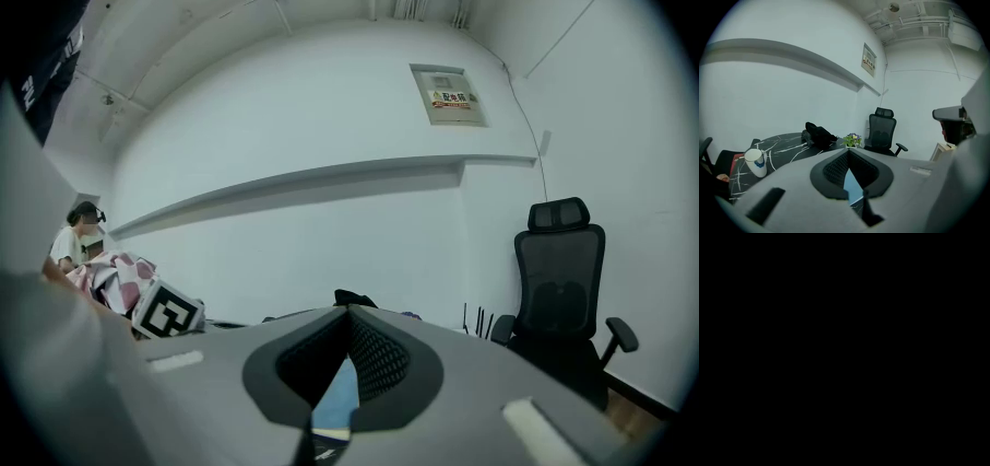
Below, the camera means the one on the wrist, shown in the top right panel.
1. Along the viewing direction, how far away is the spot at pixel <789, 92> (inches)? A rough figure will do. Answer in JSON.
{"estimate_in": 21}
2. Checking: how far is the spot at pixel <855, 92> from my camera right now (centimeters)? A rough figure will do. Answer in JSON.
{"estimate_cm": 110}
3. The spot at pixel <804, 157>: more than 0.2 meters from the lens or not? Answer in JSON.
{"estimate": true}
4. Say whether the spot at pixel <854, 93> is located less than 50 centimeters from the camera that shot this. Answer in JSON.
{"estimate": false}
